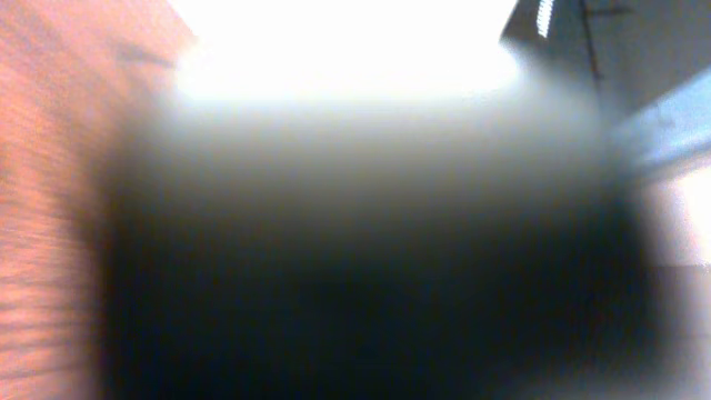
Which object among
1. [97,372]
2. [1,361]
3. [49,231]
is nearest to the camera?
[1,361]

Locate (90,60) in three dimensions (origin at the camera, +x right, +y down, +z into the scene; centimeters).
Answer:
(-19.4, -10.1, 25.7)

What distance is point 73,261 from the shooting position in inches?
9.10

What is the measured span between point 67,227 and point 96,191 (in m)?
0.035

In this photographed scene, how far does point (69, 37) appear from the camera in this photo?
241mm

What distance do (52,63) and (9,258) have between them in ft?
0.403

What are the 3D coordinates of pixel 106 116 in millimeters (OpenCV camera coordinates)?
(-191, -64, 269)

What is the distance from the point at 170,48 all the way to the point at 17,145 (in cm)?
20.5

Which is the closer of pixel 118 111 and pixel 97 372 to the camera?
pixel 97 372

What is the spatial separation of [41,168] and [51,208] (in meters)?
0.025

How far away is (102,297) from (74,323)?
0.026 meters

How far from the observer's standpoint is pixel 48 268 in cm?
21.3

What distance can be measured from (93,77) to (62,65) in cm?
2.7

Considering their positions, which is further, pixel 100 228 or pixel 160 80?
pixel 160 80

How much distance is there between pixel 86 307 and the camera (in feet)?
0.782

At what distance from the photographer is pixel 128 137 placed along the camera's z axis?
291 mm

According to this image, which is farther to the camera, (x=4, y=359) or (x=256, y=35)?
(x=256, y=35)

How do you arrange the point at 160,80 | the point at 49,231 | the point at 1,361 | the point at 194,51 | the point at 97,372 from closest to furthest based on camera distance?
the point at 1,361 → the point at 49,231 → the point at 97,372 → the point at 160,80 → the point at 194,51

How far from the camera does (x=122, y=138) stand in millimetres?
285

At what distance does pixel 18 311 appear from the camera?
0.194 metres

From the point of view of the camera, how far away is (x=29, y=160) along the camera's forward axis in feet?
0.676

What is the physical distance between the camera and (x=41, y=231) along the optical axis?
0.211 metres

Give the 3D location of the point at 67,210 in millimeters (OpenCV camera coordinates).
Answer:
(-188, 6, 229)
